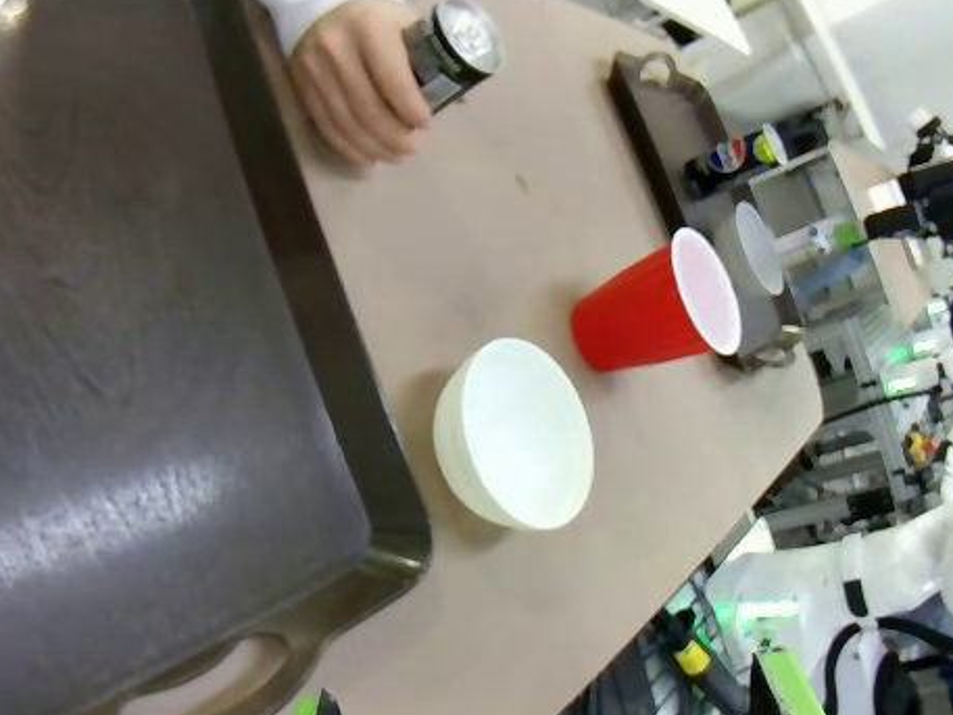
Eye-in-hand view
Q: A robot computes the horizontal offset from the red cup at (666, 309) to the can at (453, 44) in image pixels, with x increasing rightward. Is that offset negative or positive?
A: Negative.
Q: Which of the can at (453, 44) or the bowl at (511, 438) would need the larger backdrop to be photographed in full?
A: The bowl.
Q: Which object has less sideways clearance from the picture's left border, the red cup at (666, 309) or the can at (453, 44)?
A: The can.
